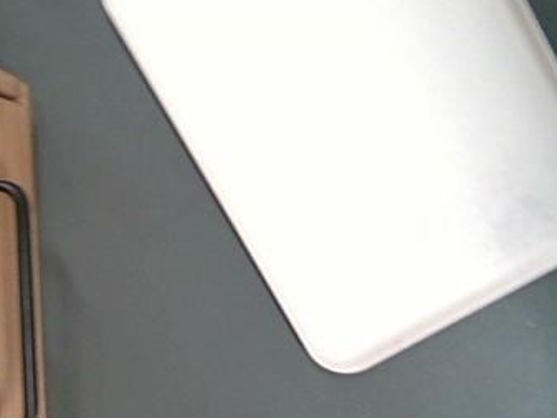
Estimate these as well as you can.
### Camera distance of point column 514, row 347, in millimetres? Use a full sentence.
The estimated depth of point column 514, row 347 from the camera is 543 millimetres.

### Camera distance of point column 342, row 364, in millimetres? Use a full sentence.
The estimated depth of point column 342, row 364 from the camera is 534 millimetres.

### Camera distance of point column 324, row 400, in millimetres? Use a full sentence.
The estimated depth of point column 324, row 400 from the camera is 536 millimetres.

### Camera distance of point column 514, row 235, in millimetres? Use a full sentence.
The estimated depth of point column 514, row 235 from the camera is 539 millimetres.

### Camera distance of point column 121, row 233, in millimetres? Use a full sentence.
The estimated depth of point column 121, row 233 from the camera is 519 millimetres.

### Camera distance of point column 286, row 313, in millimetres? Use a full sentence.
The estimated depth of point column 286, row 313 from the camera is 526 millimetres.

